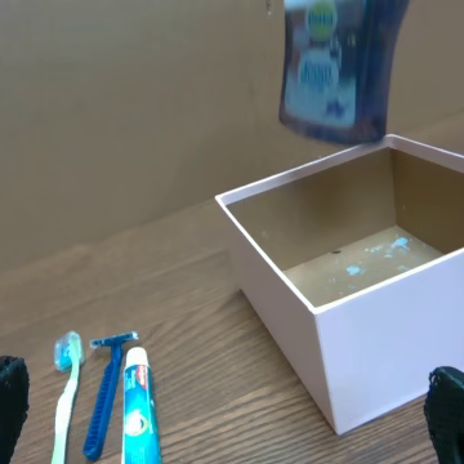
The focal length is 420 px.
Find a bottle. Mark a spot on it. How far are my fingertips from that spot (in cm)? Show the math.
Where the fingertips would meet: pixel (222, 381), depth ≈ 9.5 cm
Bottle: pixel (340, 31), depth ≈ 24.7 cm
Ahead = object depth − fingertip depth = 24.7 − 9.5 = 15.2 cm
Right of the fingertips ≈ 6.9 cm
Down from the fingertips ≈ -15.4 cm
Distance = √(ahead² + right² + down²) = √(15.2² + 6.9² + (-15.4)²) = 22.7 cm
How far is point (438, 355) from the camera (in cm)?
25.7
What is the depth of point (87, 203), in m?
0.59
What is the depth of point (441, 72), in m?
0.66
